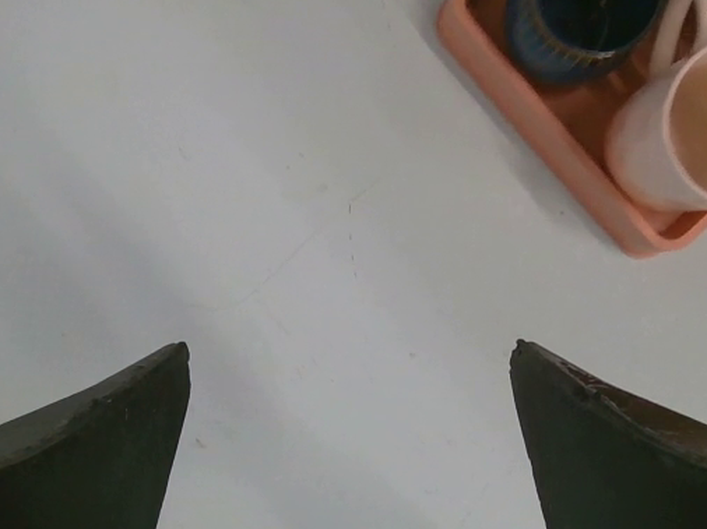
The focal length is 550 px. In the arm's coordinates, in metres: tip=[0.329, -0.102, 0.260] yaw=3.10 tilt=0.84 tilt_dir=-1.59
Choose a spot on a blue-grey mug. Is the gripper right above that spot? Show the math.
Blue-grey mug: pixel (580, 6)
Spot straight below the gripper: (366, 301)
Offset right in the image ≈ 0.140 m
Offset up in the image ≈ 0.191 m
Image right, in the arm's axes = (cos(yaw), sin(yaw)) = (cos(3.10), sin(3.10)) = (-0.999, 0.042)
Image up, in the arm's axes = (-sin(yaw), cos(yaw)) = (-0.042, -0.999)
Move = offset right · image right + offset up · image up = 0.140 · (-0.999, 0.042) + 0.191 · (-0.042, -0.999) = (-0.148, -0.185) m
Goal = tip + move = (0.329, -0.102) + (-0.148, -0.185) = (0.181, -0.287) m
Length of the move = √((-0.148)² + (-0.185)²) = 0.237 m
Lined up (within 0.02 m)? 0.237 ≥ 0.02, so no
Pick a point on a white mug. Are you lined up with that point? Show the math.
White mug: pixel (704, 138)
Spot straight below the gripper: (366, 301)
Offset right in the image ≈ 0.223 m
Offset up in the image ≈ 0.106 m
Image right, in the arm's axes = (cos(yaw), sin(yaw)) = (cos(3.10), sin(3.10)) = (-0.999, 0.042)
Image up, in the arm's axes = (-sin(yaw), cos(yaw)) = (-0.042, -0.999)
Move = offset right · image right + offset up · image up = 0.223 · (-0.999, 0.042) + 0.106 · (-0.042, -0.999) = (-0.227, -0.097) m
Goal = tip + move = (0.329, -0.102) + (-0.227, -0.097) = (0.102, -0.199) m
Length of the move = √((-0.227)² + (-0.097)²) = 0.247 m
Lined up (within 0.02 m)? 0.247 ≥ 0.02, so no
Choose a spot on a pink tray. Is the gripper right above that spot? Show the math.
Pink tray: pixel (562, 122)
Spot straight below the gripper: (366, 301)
Offset right in the image ≈ 0.133 m
Offset up in the image ≈ 0.122 m
Image right, in the arm's axes = (cos(yaw), sin(yaw)) = (cos(3.10), sin(3.10)) = (-0.999, 0.042)
Image up, in the arm's axes = (-sin(yaw), cos(yaw)) = (-0.042, -0.999)
Move = offset right · image right + offset up · image up = 0.133 · (-0.999, 0.042) + 0.122 · (-0.042, -0.999) = (-0.138, -0.116) m
Goal = tip + move = (0.329, -0.102) + (-0.138, -0.116) = (0.191, -0.218) m
Length of the move = √((-0.138)² + (-0.116)²) = 0.180 m
Lined up (within 0.02 m)? 0.180 ≥ 0.02, so no
